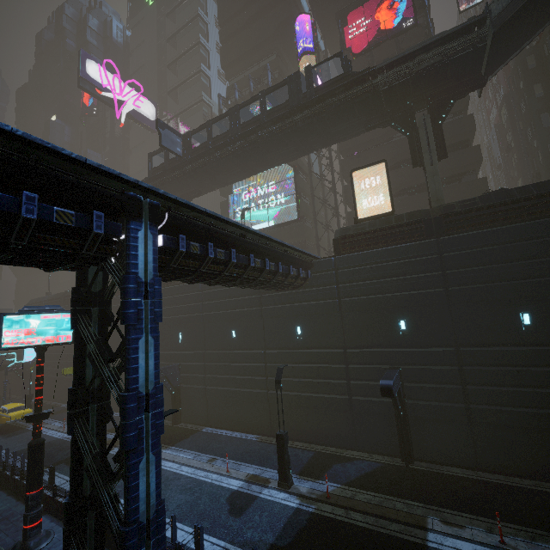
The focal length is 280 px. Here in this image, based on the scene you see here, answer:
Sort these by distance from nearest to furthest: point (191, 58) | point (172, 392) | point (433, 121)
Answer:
1. point (433, 121)
2. point (172, 392)
3. point (191, 58)

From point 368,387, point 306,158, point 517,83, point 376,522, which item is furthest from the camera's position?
point 306,158

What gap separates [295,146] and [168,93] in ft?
146

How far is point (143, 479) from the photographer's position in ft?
22.5

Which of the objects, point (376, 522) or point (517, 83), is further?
point (517, 83)

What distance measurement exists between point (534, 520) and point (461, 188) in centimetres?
2274

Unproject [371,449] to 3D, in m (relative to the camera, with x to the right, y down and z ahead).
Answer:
(5.69, 10.29, 16.19)

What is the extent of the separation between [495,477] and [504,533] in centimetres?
383

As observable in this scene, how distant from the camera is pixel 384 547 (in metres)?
9.67

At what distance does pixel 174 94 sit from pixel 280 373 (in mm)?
59462

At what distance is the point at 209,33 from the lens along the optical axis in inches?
2104

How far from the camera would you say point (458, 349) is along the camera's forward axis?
48.4ft

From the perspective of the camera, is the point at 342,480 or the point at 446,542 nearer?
the point at 446,542

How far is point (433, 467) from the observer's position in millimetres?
14250

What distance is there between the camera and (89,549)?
7.95 m

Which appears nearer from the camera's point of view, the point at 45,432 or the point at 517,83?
the point at 45,432

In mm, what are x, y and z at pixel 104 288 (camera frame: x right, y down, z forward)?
(-5723, 447, 9227)

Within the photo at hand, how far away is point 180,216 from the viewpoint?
9812 mm

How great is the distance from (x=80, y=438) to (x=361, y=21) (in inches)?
1572

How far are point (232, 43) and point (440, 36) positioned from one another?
34.4 meters

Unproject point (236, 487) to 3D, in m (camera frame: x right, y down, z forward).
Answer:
(-1.92, 10.70, 13.84)

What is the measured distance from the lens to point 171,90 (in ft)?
176

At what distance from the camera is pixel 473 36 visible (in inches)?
633
